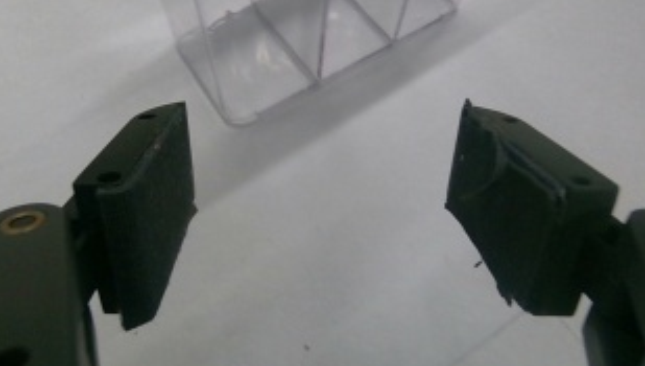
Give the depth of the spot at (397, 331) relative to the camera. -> 5.9 in.
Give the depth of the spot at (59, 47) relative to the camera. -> 7.4 in.
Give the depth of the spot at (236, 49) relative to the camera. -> 7.6 in.
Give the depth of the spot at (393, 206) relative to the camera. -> 6.6 in.
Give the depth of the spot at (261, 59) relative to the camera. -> 7.6 in.
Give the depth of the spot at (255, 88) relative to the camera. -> 7.3 in.
